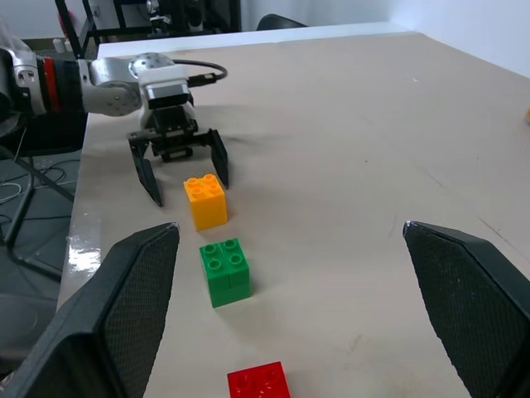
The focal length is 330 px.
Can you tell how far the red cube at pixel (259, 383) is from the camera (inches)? 6.7
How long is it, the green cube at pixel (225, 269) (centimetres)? 4.6
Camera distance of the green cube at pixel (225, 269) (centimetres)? 22.2
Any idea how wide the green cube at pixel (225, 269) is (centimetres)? 3.0
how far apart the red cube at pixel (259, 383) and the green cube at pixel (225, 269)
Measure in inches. 3.0
